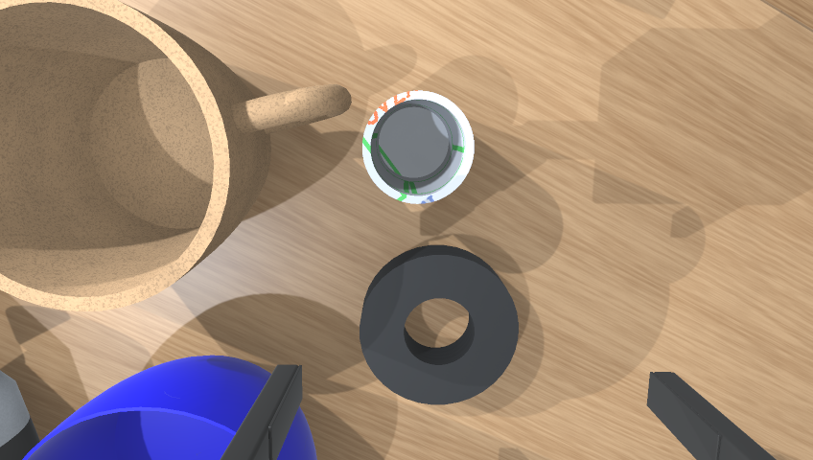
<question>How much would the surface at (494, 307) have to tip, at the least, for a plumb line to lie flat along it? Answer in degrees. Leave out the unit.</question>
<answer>90</answer>
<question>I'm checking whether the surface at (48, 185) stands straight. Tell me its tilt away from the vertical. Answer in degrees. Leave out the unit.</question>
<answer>6</answer>
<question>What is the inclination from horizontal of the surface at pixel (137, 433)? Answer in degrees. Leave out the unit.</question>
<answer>0</answer>
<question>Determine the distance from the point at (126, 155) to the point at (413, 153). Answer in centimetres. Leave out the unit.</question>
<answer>12.7</answer>
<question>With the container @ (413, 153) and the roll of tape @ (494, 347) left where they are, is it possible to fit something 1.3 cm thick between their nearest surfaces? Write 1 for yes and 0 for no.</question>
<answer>1</answer>
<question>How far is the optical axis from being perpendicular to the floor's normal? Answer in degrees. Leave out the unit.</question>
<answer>78</answer>
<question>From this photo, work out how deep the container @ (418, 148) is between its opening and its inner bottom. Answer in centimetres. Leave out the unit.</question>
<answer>5.2</answer>
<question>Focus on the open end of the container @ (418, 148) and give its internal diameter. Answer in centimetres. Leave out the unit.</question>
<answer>3.4</answer>
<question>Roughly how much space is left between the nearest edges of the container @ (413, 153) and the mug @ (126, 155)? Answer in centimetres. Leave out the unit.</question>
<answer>0.9</answer>
